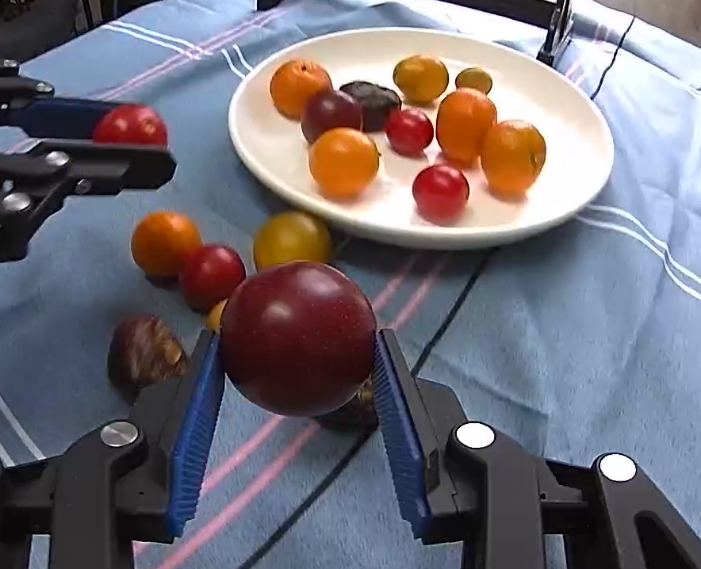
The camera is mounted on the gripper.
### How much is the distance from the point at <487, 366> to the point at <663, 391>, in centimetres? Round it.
9 centimetres.

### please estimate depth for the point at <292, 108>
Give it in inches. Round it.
12 inches.

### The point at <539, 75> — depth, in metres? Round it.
0.34 metres.

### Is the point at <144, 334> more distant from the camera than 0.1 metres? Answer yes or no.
Yes.

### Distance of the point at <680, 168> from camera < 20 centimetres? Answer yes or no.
No.

